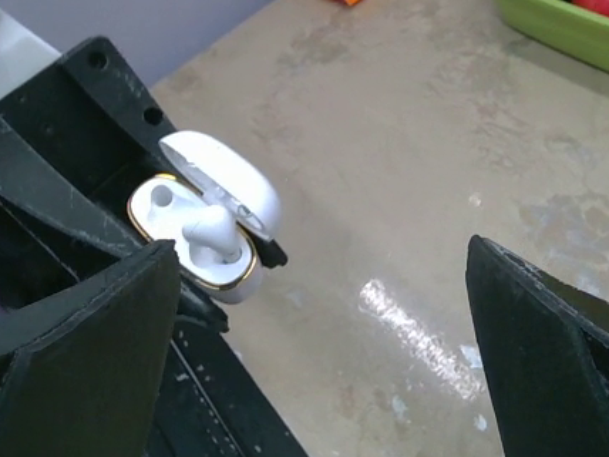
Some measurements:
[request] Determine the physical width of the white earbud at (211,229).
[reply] 0.013 m.
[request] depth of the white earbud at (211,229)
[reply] 0.177 m.
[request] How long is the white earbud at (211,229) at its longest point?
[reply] 0.018 m.
